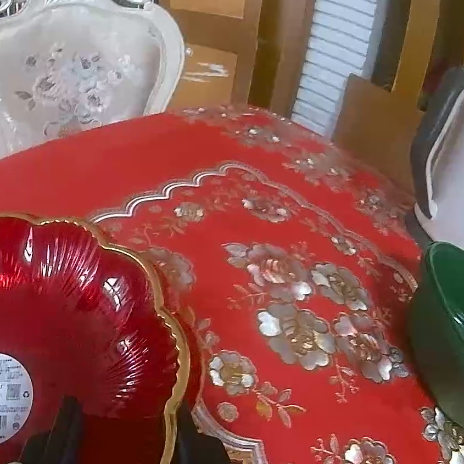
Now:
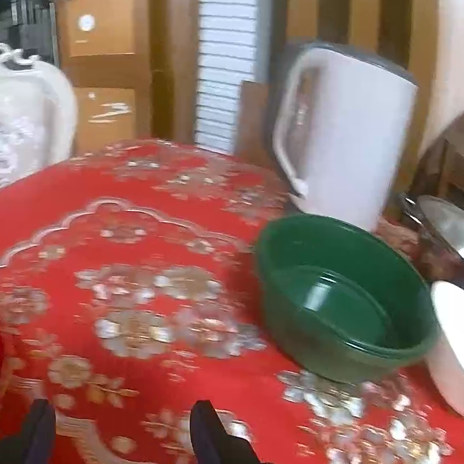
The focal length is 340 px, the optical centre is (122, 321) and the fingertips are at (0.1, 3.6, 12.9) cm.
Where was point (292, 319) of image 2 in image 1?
[456, 354]
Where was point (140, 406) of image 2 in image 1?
[308, 428]
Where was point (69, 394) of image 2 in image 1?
[232, 403]
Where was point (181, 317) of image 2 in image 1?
[340, 325]
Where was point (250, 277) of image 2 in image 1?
[390, 292]
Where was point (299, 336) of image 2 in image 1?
[454, 373]
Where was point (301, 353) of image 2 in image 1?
[441, 391]
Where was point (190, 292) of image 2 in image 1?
[344, 297]
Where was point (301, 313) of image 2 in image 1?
out of view
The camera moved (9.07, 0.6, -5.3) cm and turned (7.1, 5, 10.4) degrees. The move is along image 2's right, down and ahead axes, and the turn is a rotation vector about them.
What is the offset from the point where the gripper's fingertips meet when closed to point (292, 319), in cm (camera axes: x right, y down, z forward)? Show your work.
Match in image 1: (456, 354)
Lens distortion: too large to triangulate
Depth ≈ 20.2 cm
Right of the camera ≈ 11.1 cm
Down from the camera ≈ -0.1 cm
Offset = (right, down, depth) − fingertips = (11.1, -0.1, 20.2) − (0.1, 3.6, 12.9) = (11.0, -3.7, 7.3) cm
Between the fingers? no
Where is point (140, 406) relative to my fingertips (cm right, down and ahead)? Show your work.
Match in image 1: (308, 428)
Lens distortion: too large to triangulate
Depth ≈ 21.9 cm
Right of the camera = (x − centre x) × depth ÷ focal length = (140 − 122) × 21.9 ÷ 340 = 1.2 cm
Down from the camera = (y − centre y) × depth ÷ focal length = (406 − 321) × 21.9 ÷ 340 = 5.5 cm
Offset = (right, down, depth) − fingertips = (1.2, 5.5, 21.9) − (0.1, 3.6, 12.9) = (1.1, 1.9, 9.0) cm
Between the fingers? no
